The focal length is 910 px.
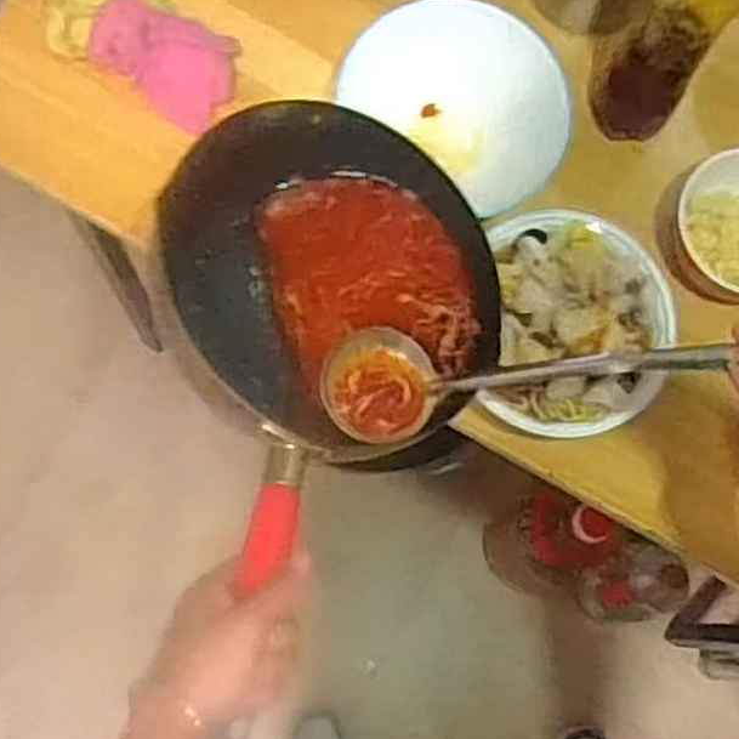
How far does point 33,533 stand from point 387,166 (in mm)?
1003

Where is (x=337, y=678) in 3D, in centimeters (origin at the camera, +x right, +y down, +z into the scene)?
(-5.2, 51.2, 145.7)

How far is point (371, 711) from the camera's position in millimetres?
1430

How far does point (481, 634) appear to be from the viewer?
1368mm

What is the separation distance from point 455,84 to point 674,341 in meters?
0.263

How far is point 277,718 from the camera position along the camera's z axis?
4.517 feet

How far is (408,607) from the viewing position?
1.435 meters

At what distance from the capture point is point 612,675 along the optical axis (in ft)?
4.536

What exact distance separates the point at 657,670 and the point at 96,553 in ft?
2.965

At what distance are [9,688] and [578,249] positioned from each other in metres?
1.095

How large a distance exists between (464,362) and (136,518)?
3.148ft

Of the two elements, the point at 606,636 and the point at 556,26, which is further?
the point at 606,636

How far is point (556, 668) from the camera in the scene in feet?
4.605

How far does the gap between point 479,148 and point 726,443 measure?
304 mm

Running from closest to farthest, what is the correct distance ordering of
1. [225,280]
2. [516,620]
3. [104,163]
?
[225,280], [104,163], [516,620]

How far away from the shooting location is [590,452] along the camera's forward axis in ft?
2.289

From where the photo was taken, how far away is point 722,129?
842mm

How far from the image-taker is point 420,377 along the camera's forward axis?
569mm

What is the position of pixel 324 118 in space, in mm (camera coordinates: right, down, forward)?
(-28, -157, 616)

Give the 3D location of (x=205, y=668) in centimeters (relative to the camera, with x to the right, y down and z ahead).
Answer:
(-7.6, 13.8, 41.0)

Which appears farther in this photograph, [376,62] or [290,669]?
[290,669]

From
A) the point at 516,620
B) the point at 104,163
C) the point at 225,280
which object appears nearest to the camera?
the point at 225,280
